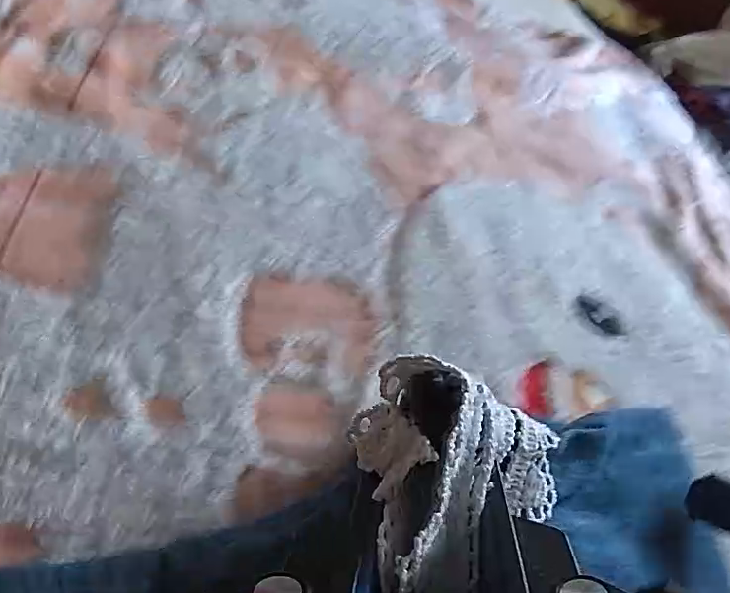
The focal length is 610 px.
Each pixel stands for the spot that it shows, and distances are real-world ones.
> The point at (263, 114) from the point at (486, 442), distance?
19.0 centimeters.
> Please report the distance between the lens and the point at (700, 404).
26.7 centimeters.
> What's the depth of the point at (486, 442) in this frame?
11.5 centimeters.
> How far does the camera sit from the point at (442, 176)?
29.0 centimeters.
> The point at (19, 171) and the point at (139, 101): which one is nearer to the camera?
The point at (19, 171).
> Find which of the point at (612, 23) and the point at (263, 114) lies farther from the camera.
The point at (612, 23).
